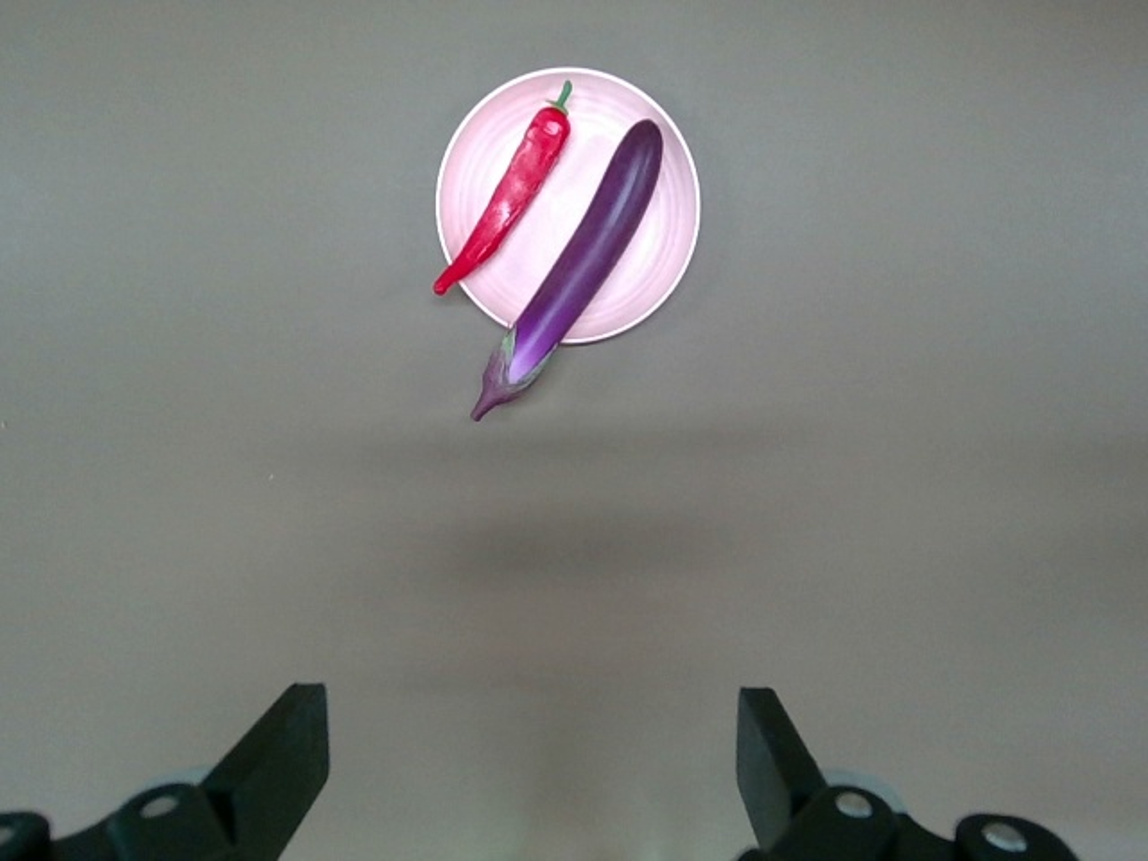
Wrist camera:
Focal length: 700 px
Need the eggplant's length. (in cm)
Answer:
23.3 cm
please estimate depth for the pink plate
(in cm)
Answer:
51.2 cm
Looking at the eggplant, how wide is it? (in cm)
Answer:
3.6 cm
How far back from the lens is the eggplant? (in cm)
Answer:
50.4 cm
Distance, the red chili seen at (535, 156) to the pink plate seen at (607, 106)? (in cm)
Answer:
6.5 cm
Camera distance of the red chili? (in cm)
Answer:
51.1 cm
